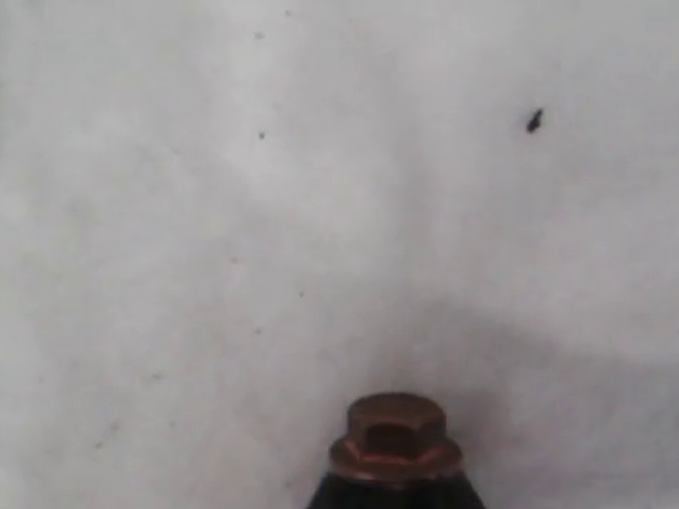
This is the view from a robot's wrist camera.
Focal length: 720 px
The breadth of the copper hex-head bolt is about 1.7cm.
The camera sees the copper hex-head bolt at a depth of 10.9cm.
